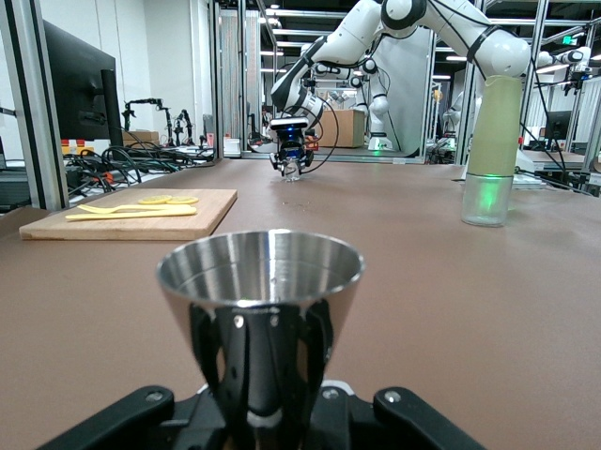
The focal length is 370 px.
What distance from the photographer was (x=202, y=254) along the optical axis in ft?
0.304

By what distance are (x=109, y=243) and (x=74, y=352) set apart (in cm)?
25.2

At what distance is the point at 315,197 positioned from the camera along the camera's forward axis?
0.814 meters

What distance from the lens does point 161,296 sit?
324mm

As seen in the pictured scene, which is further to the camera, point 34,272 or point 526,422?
point 34,272

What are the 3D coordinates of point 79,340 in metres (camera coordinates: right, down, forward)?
(-0.159, 0.079, 0.255)

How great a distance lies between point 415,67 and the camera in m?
2.566

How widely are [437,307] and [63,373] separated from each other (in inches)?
11.07

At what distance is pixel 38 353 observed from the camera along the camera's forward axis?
0.240 meters

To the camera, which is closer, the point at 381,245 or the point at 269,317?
the point at 269,317

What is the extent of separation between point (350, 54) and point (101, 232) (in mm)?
954

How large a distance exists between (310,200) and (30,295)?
0.547 metres

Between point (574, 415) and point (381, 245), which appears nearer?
point (574, 415)

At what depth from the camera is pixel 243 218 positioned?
2.006 feet

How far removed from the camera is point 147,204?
609 mm

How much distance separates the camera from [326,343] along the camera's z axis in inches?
2.86

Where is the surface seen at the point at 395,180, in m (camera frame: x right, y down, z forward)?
(0.289, -0.153, 1.144)
